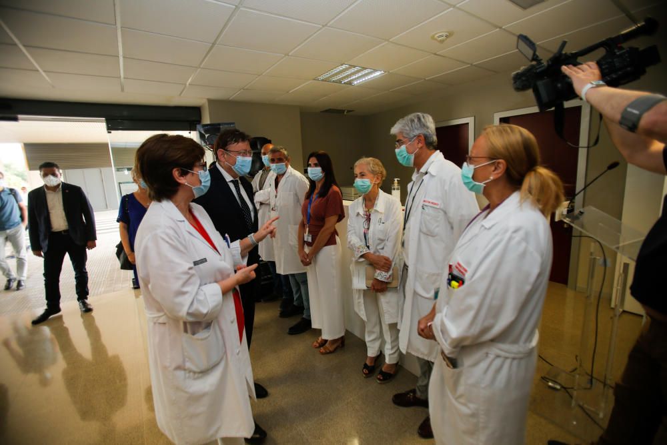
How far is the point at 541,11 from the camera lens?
237 centimetres

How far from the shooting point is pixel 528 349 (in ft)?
3.14

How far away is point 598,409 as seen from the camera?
1678 millimetres

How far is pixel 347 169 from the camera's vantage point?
6762 mm

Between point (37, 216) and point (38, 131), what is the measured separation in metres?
5.24

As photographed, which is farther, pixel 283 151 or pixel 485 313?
pixel 283 151

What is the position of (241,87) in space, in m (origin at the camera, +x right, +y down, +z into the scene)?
(-1.29, -1.89, 4.04)

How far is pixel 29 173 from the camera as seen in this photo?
334 inches

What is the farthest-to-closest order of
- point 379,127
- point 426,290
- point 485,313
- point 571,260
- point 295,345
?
point 379,127
point 571,260
point 295,345
point 426,290
point 485,313

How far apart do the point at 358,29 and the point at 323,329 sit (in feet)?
8.53

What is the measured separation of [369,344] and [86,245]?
355 centimetres

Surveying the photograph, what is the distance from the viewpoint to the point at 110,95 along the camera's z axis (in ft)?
13.1

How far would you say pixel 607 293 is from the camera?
67.6 inches

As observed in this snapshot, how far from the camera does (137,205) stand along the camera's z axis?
258cm

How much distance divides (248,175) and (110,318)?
2.37 m

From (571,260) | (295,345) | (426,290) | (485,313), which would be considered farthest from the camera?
(571,260)

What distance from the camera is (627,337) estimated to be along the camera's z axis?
2184mm

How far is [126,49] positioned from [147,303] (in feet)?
8.68

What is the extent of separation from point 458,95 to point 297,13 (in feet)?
11.0

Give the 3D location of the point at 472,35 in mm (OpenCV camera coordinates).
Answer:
(1309, -1764, 2730)

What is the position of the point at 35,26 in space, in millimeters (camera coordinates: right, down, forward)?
(-2218, -1460, 2160)

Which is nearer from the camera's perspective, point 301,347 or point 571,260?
point 301,347

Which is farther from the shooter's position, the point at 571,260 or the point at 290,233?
the point at 571,260
